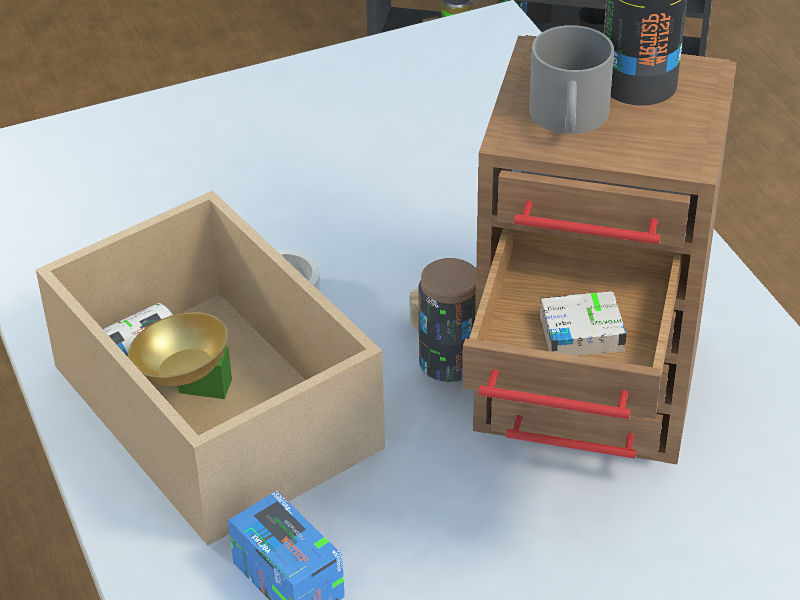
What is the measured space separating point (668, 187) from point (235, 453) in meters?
0.577

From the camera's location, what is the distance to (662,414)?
2.169m

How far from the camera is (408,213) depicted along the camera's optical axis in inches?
99.98

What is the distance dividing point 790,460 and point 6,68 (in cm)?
252.1

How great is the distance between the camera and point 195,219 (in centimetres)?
230.5

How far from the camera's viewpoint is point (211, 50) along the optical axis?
13.702ft

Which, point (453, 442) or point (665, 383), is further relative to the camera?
point (453, 442)

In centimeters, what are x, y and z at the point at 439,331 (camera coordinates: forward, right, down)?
(222.0, 5.0, 4.0)

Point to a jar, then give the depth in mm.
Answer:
[445,316], 2200 mm

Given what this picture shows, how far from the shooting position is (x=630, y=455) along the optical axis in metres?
2.114

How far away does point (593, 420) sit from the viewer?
2.140 metres

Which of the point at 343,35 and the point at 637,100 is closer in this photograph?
the point at 637,100

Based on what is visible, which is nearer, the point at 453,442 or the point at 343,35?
the point at 453,442

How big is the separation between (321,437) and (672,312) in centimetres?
45.0

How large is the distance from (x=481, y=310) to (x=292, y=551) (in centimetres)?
35.0

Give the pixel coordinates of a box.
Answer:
[583, 324]

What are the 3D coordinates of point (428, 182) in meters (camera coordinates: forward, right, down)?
(2.592, 0.042, -0.173)

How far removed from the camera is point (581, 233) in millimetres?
1905

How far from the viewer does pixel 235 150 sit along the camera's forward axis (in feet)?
8.712
